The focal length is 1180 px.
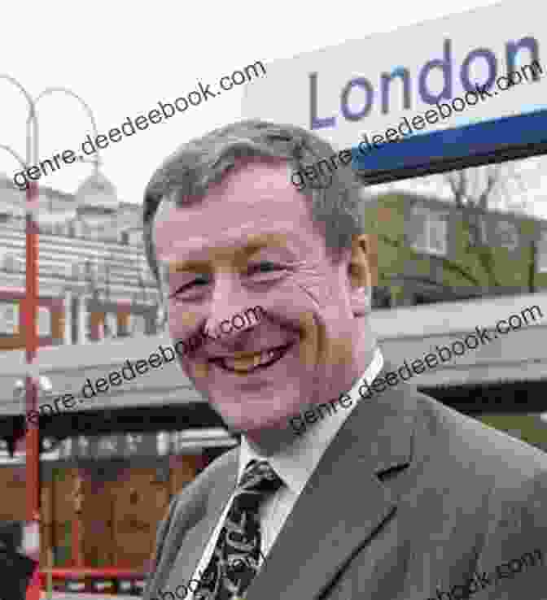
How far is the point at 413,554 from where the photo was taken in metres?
1.73

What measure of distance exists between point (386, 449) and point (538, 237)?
124ft

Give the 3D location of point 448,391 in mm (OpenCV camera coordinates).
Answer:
(2595, 1361, 17609)

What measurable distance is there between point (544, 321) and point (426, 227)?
25.2 m

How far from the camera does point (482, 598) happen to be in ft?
5.38

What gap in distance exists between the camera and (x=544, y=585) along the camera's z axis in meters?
1.68

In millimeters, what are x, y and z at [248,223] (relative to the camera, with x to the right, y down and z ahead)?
(-36, -110, 1713)

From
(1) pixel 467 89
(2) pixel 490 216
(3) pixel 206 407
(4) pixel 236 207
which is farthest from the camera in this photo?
(2) pixel 490 216

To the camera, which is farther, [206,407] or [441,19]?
[206,407]

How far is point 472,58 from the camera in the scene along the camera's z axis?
339 inches

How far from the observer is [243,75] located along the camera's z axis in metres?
9.64

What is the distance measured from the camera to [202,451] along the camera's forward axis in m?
26.5

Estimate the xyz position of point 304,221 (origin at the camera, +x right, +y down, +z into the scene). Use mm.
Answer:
(46, -116, 1753)

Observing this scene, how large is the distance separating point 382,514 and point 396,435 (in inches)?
6.4

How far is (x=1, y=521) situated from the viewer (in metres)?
24.9

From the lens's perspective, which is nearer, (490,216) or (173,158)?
(173,158)

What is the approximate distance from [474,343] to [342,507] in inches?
524

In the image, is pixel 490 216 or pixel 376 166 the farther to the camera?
pixel 490 216

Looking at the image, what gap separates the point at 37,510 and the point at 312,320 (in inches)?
480

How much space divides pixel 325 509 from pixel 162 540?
747mm

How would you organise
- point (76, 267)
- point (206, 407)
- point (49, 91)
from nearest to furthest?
point (49, 91) → point (206, 407) → point (76, 267)

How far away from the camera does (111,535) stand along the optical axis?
88.9 ft

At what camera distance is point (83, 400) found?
775 inches
